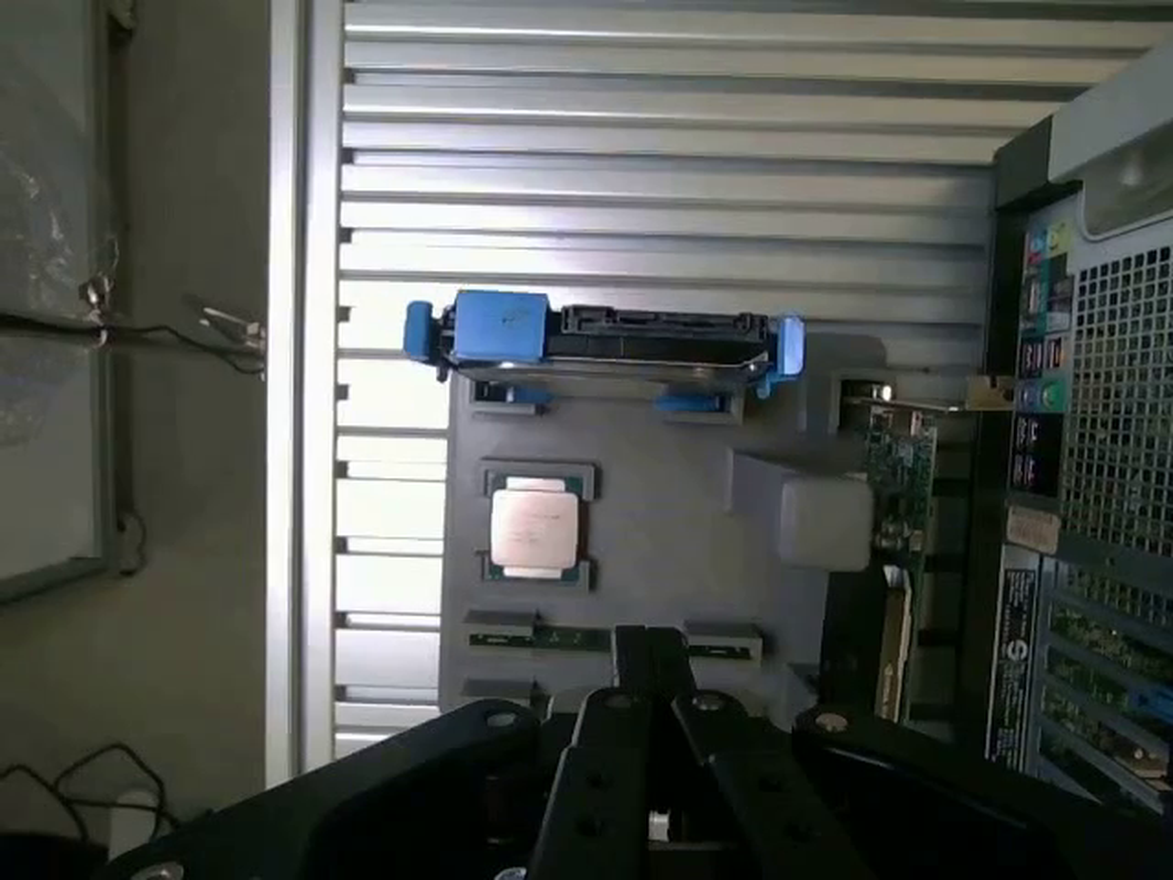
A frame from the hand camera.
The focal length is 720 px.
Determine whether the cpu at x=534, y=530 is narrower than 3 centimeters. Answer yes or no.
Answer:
No
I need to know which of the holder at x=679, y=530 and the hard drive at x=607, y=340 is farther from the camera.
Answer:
The holder
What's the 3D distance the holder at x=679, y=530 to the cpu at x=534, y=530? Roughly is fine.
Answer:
7 centimeters
